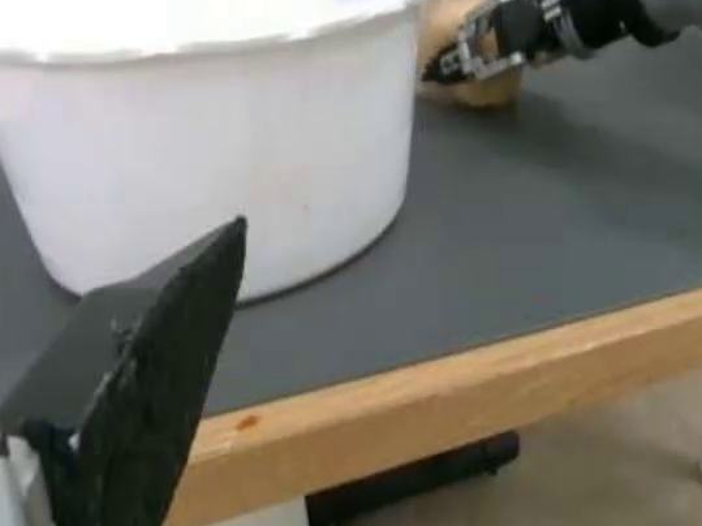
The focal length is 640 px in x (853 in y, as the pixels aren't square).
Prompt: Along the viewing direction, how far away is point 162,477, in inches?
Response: Point 162,477 sits about 4.1 inches away.

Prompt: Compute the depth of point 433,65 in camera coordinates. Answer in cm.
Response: Maybe 48.3 centimetres.

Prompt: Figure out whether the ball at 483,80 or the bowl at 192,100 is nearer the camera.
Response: the bowl

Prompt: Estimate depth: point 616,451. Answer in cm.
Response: Roughly 133.0 centimetres.

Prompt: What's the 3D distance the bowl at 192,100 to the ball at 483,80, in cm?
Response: approx 26.9 centimetres

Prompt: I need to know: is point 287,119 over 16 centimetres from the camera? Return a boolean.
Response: True

